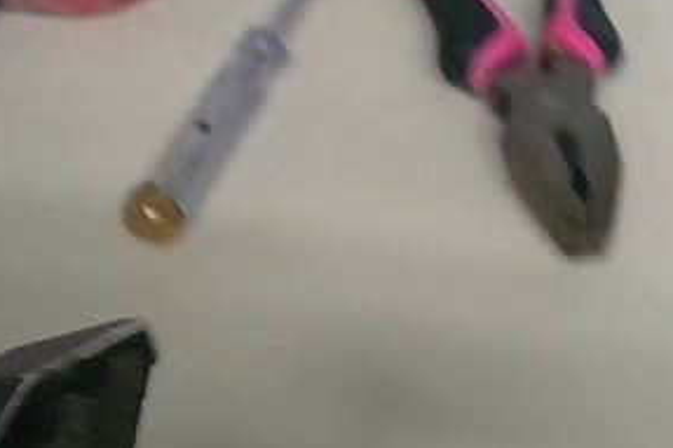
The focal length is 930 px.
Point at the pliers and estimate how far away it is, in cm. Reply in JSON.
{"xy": [563, 158], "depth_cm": 22.1}
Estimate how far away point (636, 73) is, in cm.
25.2
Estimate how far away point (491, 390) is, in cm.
19.0
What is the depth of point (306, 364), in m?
0.192
